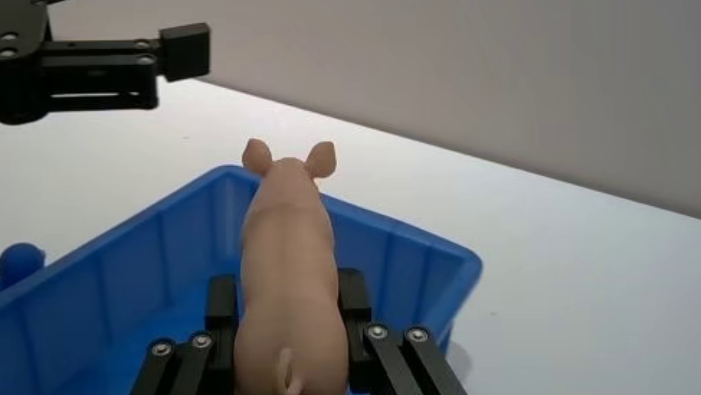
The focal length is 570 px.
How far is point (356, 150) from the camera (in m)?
0.563
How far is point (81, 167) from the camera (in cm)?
53.4
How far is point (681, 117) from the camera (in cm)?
45.3
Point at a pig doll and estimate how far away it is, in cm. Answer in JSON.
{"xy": [290, 348], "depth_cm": 13.2}
